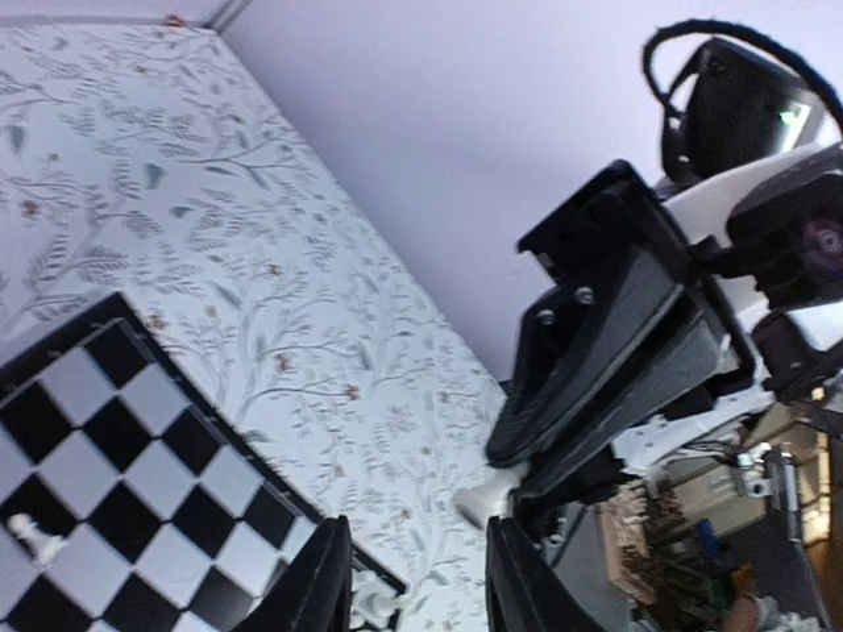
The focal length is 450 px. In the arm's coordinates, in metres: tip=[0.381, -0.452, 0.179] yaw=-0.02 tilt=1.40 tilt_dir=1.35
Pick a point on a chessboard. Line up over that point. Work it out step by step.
Chessboard: pixel (174, 527)
Where the gripper would land: (159, 584)
Gap right in the image ~ 0.000 m
Gap up in the image ~ 0.031 m
Image right, in the arm's axes = (cos(yaw), sin(yaw)) = (cos(-0.02), sin(-0.02)) = (1.000, -0.020)
Image up, in the arm's axes = (-sin(yaw), cos(yaw)) = (0.020, 1.000)
Move = gap right * image right + gap up * image up = 0.000 * (1.000, -0.020) + 0.031 * (0.020, 1.000) = (0.001, 0.031) m
Target = tip + move = (0.381, -0.452) + (0.001, 0.031) = (0.382, -0.421) m
Distance to move = sqrt(0.001**2 + 0.031**2) = 0.031 m
Lined up to begin with (within 0.02 m)? 0.031 >= 0.02, so no
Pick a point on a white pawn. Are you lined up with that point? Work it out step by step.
White pawn: pixel (54, 543)
Where the gripper would land: (159, 584)
Gap right in the image ~ -0.054 m
Gap up in the image ~ -0.005 m (as if seen from straight overhead; perspective puts the point's pixel above the landing spot)
Image right, in the arm's axes = (cos(yaw), sin(yaw)) = (cos(-0.02), sin(-0.02)) = (1.000, -0.020)
Image up, in the arm's axes = (-sin(yaw), cos(yaw)) = (0.020, 1.000)
Move = gap right * image right + gap up * image up = -0.054 * (1.000, -0.020) + (-0.005) * (0.020, 1.000) = (-0.054, -0.004) m
Target = tip + move = (0.381, -0.452) + (-0.054, -0.004) = (0.327, -0.456) m
Distance to move = sqrt((-0.054)**2 + (-0.004)**2) = 0.054 m
Lined up (within 0.02 m)? 0.054 >= 0.02, so no
